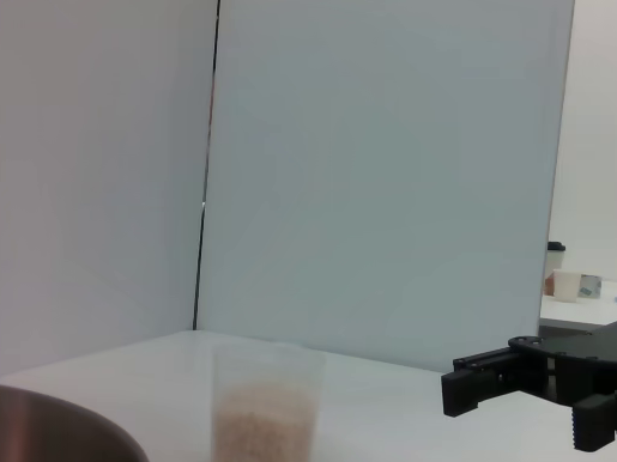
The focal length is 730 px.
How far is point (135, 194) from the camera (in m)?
0.769
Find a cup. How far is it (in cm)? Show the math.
Location: (266, 385)
Opposite edges: (212, 410), (316, 423)
Apparent size = √((316 − 212)² + (423 − 410)²) = 105 px
Actual size ≈ 6.2 cm
Distance from the camera = focal length × actual size / apparent size = 730 × 6.2 / 105 = 43.1 cm
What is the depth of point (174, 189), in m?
0.833
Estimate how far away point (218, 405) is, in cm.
43.3
